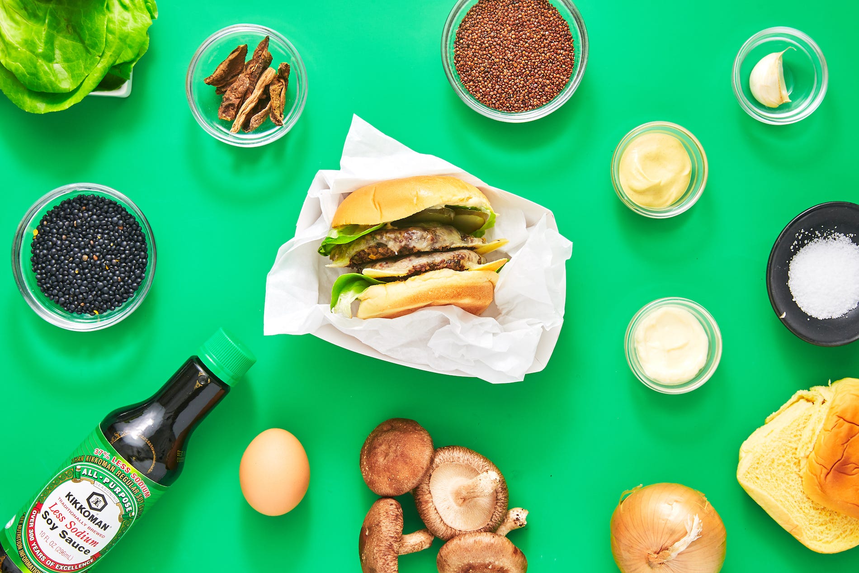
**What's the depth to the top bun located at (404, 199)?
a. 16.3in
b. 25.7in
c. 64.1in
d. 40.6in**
a

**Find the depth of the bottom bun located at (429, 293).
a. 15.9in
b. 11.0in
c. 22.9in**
a

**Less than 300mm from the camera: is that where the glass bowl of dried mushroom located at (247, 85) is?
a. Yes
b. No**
b

